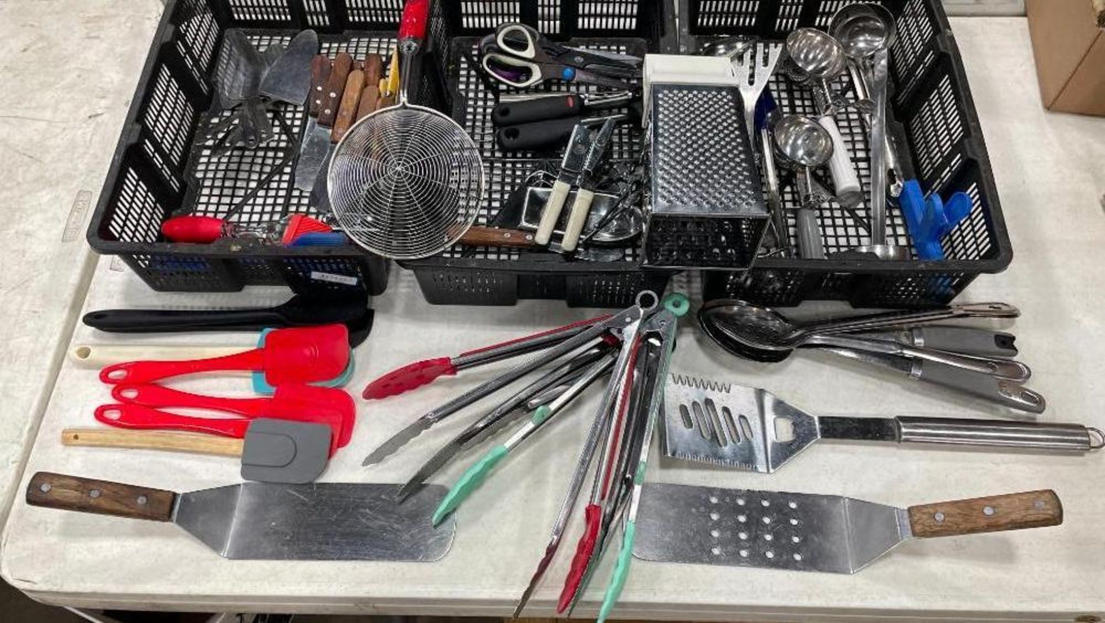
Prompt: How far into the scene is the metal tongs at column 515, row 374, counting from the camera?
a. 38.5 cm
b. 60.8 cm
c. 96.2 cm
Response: c

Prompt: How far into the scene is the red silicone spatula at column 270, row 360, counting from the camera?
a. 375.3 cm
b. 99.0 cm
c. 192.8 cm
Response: b

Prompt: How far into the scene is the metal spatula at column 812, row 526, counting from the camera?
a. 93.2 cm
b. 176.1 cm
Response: a

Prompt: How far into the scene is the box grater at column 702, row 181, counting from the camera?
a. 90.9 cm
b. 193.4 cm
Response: a

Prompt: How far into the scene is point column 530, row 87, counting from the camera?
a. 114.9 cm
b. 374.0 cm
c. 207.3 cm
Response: a

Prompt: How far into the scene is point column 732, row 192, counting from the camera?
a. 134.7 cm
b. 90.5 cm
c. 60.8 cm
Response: b

